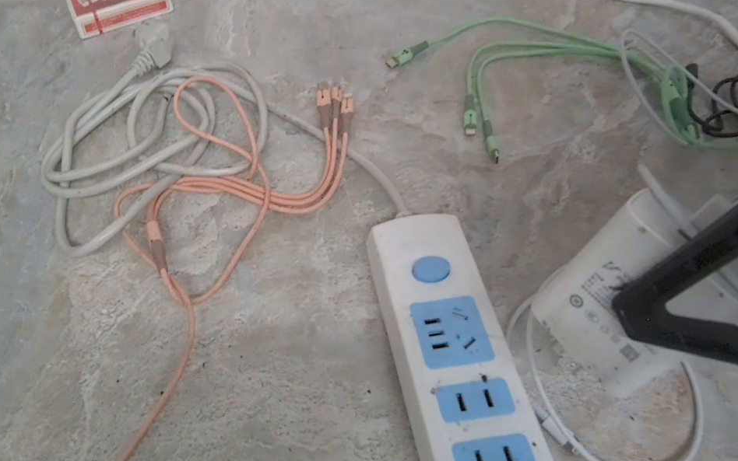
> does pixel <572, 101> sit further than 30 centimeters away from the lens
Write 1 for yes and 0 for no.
1
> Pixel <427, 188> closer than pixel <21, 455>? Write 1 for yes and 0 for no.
0
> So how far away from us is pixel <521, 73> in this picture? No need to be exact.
44 centimeters
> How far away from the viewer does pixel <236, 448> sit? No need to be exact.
26 centimeters
